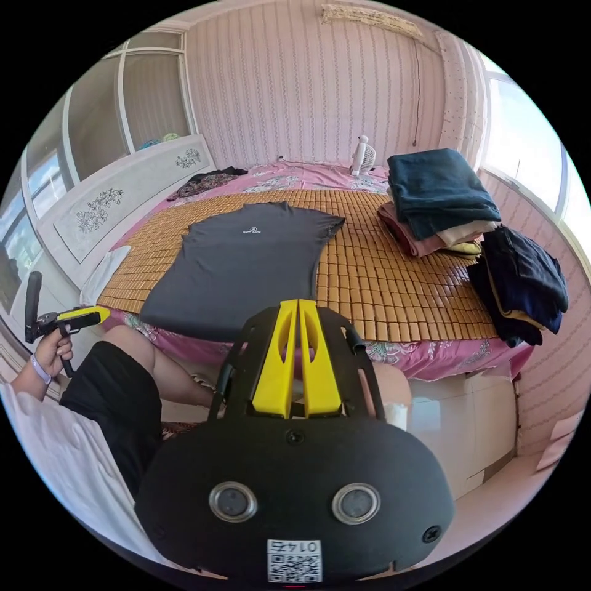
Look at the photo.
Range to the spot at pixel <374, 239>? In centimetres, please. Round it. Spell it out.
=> forty-six centimetres
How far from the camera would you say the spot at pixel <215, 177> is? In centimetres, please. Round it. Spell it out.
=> one hundred two centimetres
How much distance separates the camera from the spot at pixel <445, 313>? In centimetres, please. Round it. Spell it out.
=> twenty-nine centimetres
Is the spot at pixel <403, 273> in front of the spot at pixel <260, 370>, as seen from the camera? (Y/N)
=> N
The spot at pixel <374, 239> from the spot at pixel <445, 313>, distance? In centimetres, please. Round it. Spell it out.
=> twenty-eight centimetres
